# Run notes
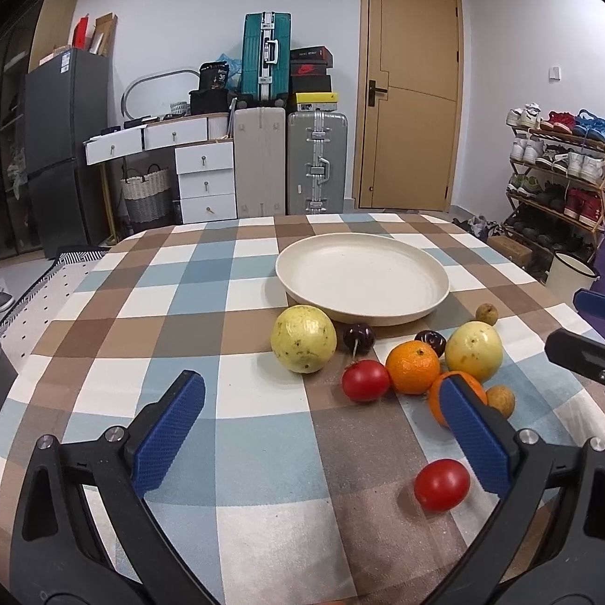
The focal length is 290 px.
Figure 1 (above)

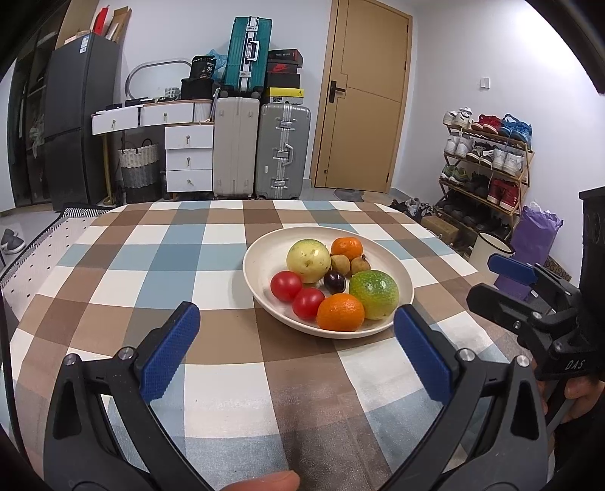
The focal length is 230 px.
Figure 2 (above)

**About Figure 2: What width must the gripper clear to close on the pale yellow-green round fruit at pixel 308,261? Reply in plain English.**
Probably around 4.6 centimeters.

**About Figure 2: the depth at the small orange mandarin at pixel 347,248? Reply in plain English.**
Its depth is about 28.9 centimeters.

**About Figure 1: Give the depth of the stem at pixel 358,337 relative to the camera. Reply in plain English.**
It's roughly 22.9 centimeters from the lens.

